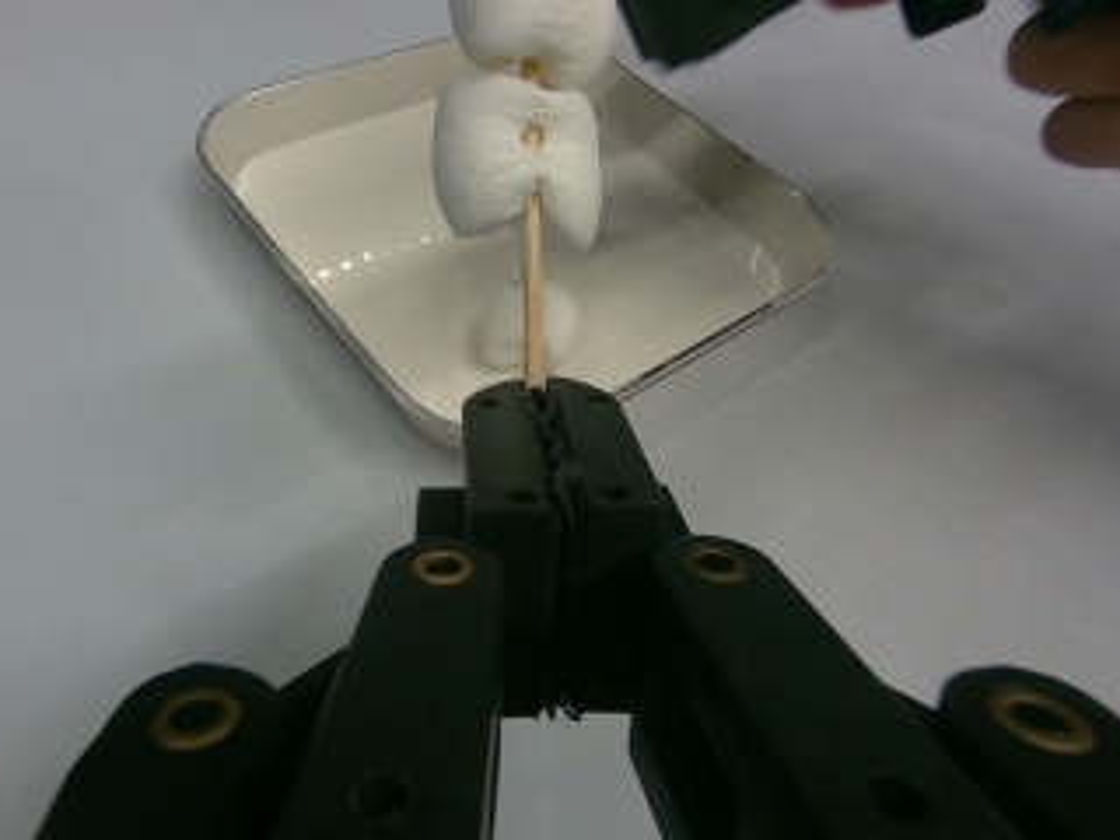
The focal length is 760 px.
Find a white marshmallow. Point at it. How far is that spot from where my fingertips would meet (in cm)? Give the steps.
Where the fingertips would meet: at (526, 471), depth ≈ 11.4 cm
White marshmallow: at (491, 169), depth ≈ 13.4 cm
Ahead = object depth - fingertip depth = 13.4 - 11.4 = 2.0 cm
Right of the fingertips ≈ -0.4 cm
Down from the fingertips ≈ -5.2 cm
Distance = √(ahead² + right² + down²) = √(2.0² + (-0.4)² + (-5.2)²) = 5.6 cm
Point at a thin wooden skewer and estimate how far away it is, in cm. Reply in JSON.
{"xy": [530, 61], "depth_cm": 14.3}
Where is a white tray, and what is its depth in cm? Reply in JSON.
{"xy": [712, 250], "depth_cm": 24.1}
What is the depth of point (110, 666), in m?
0.148
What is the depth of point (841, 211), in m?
0.265
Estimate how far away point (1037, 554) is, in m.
0.189
